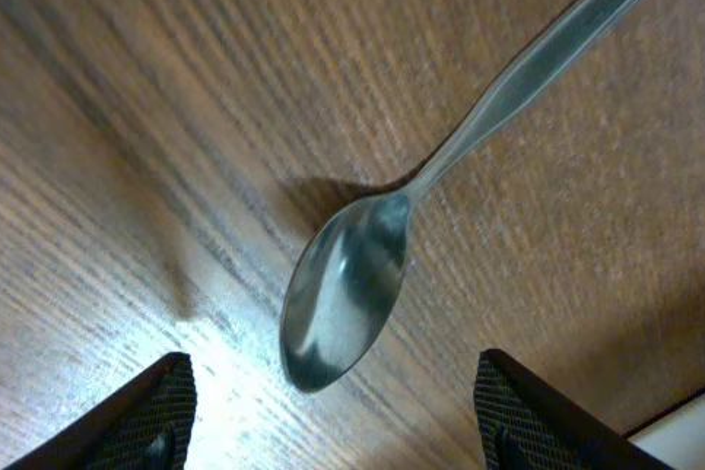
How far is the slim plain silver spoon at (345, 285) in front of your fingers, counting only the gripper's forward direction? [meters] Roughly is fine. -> About 0.01 meters.
